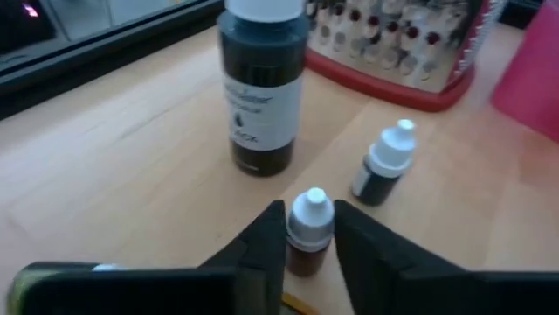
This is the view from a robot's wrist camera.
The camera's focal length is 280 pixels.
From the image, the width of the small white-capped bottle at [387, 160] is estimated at 1.8 cm.
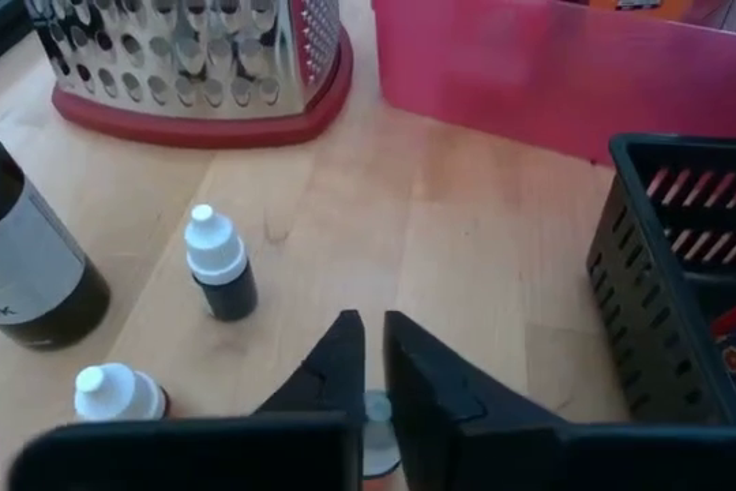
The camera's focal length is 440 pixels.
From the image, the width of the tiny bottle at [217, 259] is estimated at 1.7 cm.
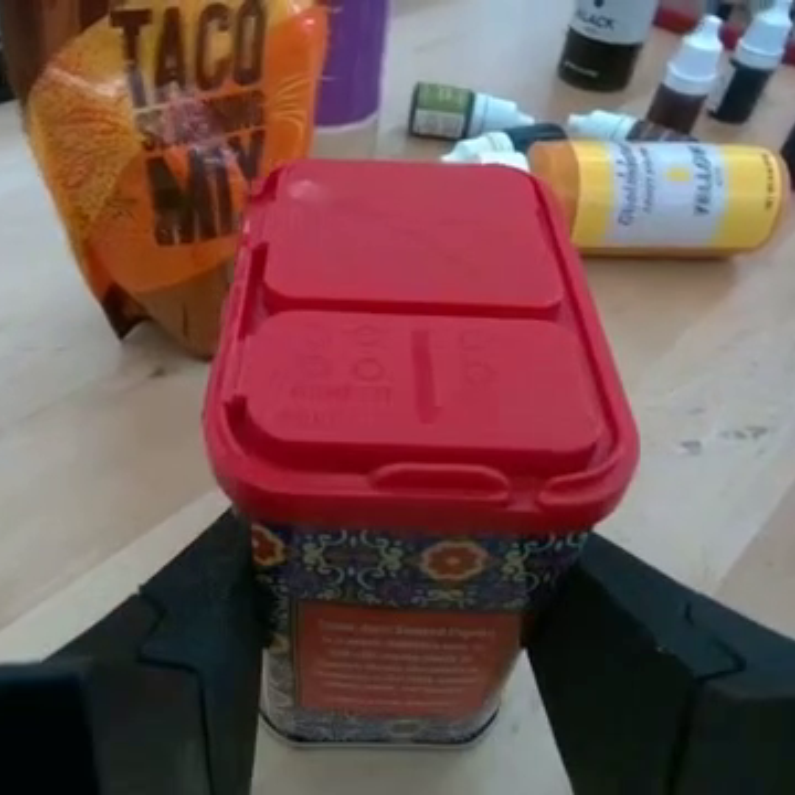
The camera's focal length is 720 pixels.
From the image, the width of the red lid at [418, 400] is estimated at 4.0 cm.
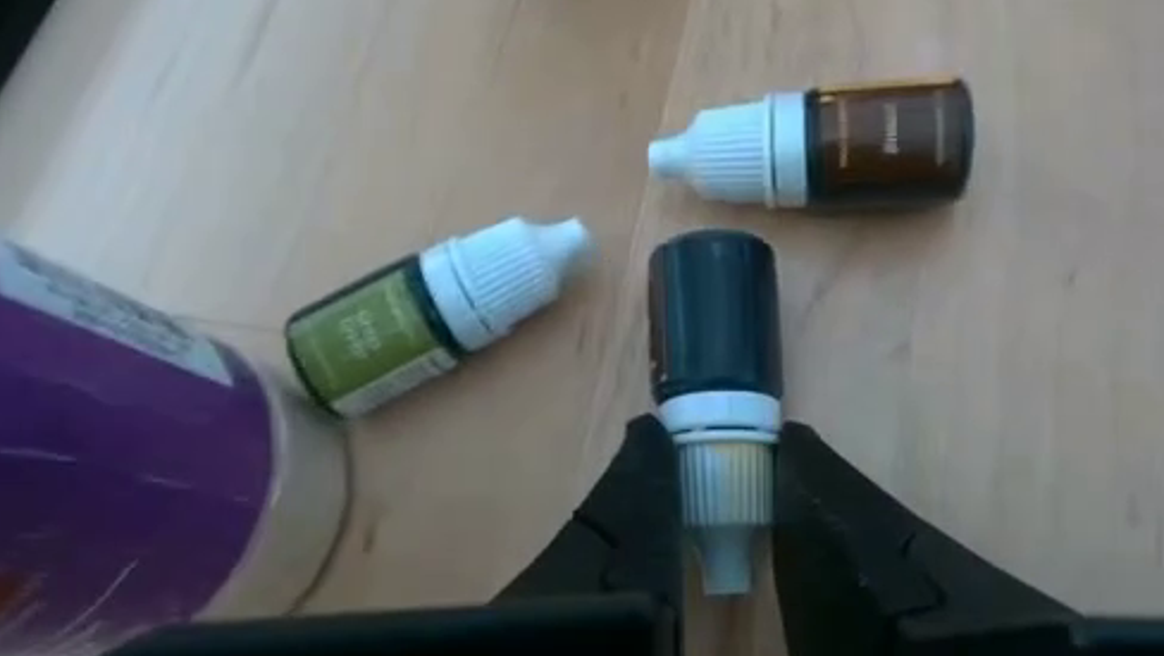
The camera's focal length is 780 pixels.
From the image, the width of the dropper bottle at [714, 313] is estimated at 1.6 cm.
